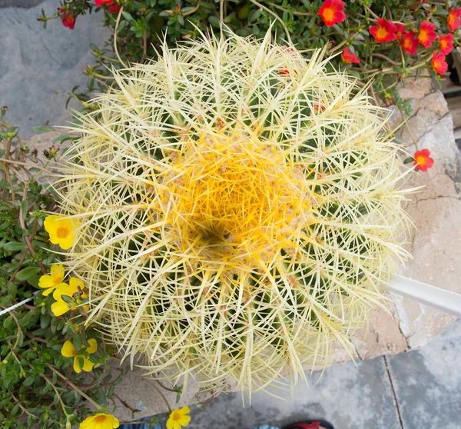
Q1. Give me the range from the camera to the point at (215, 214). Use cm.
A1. ~60.3 centimetres

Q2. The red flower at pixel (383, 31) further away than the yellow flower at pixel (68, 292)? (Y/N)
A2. Y

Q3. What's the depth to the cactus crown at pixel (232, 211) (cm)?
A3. ~60.0 centimetres

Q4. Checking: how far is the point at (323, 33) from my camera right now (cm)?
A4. ~88.9 centimetres

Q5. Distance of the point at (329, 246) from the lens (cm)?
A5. ~60.9 centimetres

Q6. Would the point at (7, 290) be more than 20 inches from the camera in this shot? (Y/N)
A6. Y

